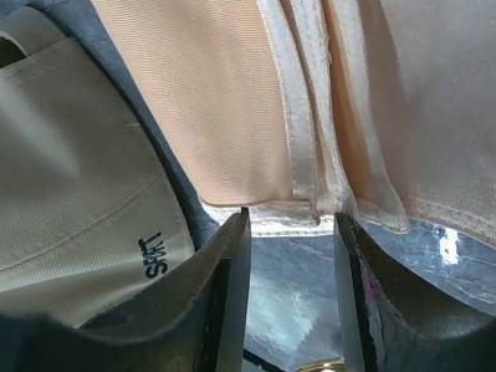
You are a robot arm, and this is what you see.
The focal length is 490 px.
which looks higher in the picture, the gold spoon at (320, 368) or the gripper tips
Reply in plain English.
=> In the picture, the gripper tips appear higher than the gold spoon at (320, 368).
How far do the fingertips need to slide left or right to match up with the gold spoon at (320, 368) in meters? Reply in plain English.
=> I need to move sideways to line up with the gold spoon at (320, 368), and the move is 0.013 m right.
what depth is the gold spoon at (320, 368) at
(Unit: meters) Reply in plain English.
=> The camera sees the gold spoon at (320, 368) at a depth of 0.239 m.
